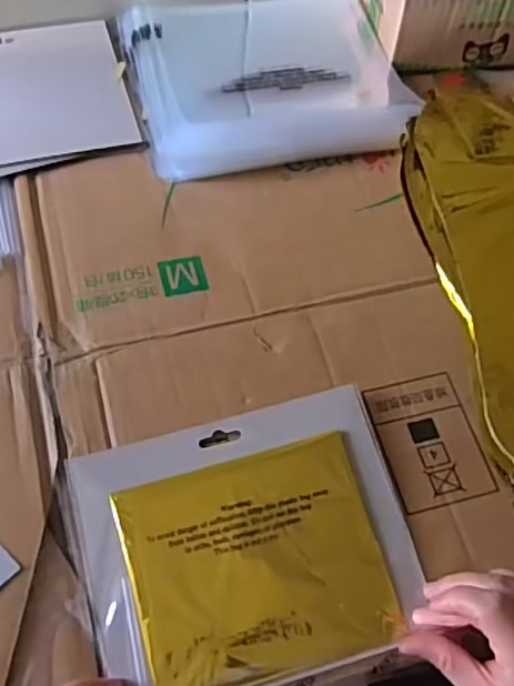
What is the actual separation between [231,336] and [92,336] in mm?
99

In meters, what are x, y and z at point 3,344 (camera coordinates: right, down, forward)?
(-0.180, 0.002, 0.481)

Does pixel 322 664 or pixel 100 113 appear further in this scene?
pixel 100 113

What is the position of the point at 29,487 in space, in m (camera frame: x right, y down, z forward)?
(-0.146, 0.093, 0.429)

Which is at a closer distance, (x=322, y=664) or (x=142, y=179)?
(x=322, y=664)

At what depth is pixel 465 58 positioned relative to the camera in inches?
25.68

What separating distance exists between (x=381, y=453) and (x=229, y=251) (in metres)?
0.196

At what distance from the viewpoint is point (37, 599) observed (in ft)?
1.304

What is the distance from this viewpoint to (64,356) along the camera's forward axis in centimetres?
47.8

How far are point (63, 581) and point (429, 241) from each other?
365 mm

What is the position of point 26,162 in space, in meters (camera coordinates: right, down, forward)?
(-0.190, -0.147, 0.568)

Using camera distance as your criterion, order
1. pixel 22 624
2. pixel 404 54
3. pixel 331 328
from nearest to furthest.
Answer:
pixel 22 624
pixel 331 328
pixel 404 54

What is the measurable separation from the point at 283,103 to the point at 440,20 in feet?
0.516

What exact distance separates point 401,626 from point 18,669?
225 mm

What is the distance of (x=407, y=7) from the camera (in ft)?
2.003

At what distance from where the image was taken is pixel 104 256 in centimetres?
52.4

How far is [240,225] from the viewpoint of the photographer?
1.808ft

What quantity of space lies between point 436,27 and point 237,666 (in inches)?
21.55

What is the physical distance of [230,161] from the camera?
0.579m

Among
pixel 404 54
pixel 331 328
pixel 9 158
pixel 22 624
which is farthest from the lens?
pixel 404 54

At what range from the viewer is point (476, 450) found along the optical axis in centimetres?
46.2

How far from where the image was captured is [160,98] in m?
0.593

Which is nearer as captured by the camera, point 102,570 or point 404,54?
point 102,570
